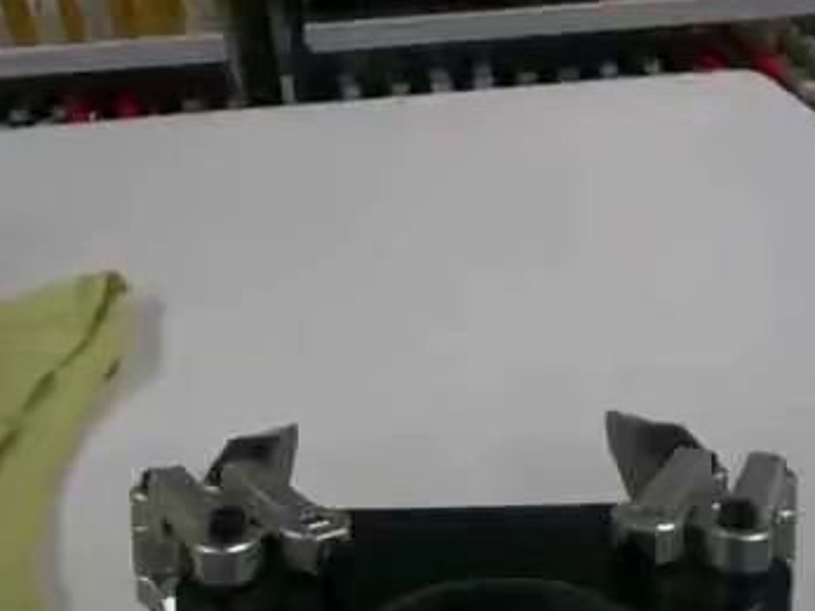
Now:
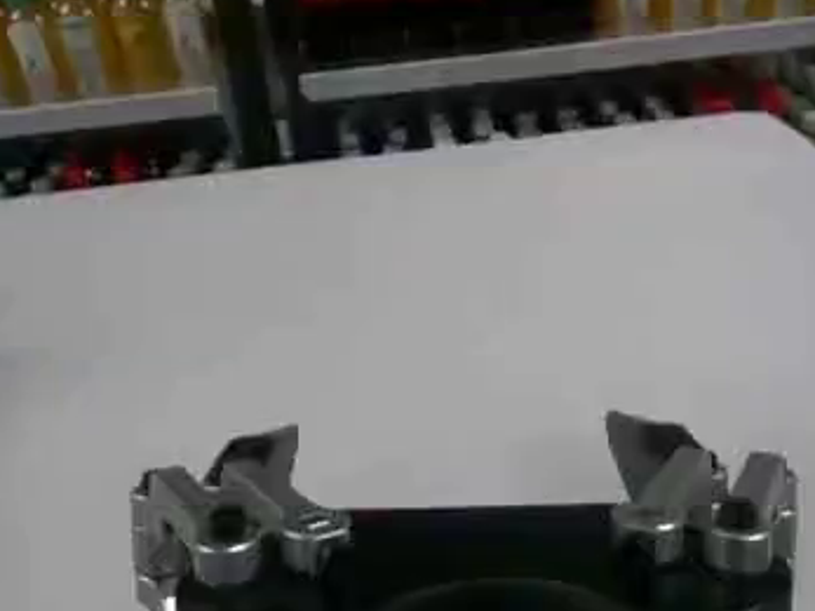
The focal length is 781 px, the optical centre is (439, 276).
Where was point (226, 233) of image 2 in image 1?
[230, 168]
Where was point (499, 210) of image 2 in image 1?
[492, 155]
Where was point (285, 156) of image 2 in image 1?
[287, 105]
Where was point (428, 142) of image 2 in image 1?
[428, 93]
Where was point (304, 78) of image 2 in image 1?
[308, 28]
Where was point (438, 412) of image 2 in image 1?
[426, 332]
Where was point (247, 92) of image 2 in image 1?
[252, 41]
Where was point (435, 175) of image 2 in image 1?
[433, 121]
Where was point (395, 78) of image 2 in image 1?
[398, 32]
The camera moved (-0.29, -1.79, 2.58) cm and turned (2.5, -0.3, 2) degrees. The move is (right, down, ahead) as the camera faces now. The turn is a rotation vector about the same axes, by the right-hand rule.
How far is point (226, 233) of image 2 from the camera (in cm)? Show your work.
Match in image 1: (230, 168)
Lens distortion: small
Corrected for the turn = (230, 168) rotated by (-2.5, 0.3, -2) degrees = (232, 210)
Disparity in y = 210 - 233 = -23 px
Pixels from centre = 210 - 276 = -66 px
Depth = (focal length × move down - pixels from centre × move ahead) / disparity = (781 × (-1.79) - (-66) × 2.58) / (-23) = (-1397.99 - (-170.28)) / (-23) = -1227.71 / (-23) = 53.4 cm
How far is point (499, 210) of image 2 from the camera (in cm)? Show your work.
Match in image 1: (492, 155)
Lens distortion: small
Corrected for the turn = (492, 155) rotated by (-2.5, 0.3, -2) degrees = (492, 188)
Disparity in y = 188 - 210 = -22 px
Pixels from centre = 188 - 276 = -88 px
Depth = (focal length × move down - pixels from centre × move ahead) / disparity = (781 × (-1.79) - (-88) × 2.58) / (-22) = (-1397.99 - (-227.04)) / (-22) = -1170.95 / (-22) = 53.2 cm
